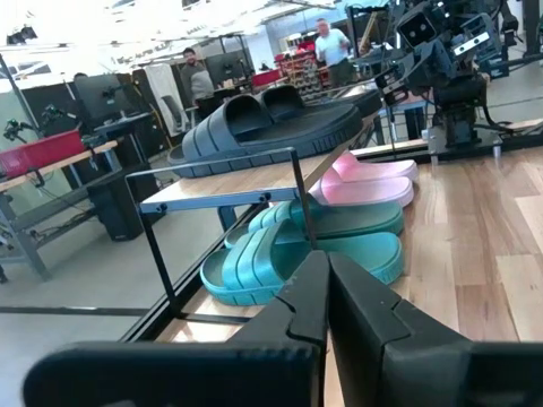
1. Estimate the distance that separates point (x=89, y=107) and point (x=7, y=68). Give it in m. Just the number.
0.78
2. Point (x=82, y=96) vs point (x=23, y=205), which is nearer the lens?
point (x=23, y=205)
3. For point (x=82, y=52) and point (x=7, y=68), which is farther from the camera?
point (x=82, y=52)
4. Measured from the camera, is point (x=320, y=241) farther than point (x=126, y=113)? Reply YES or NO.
NO
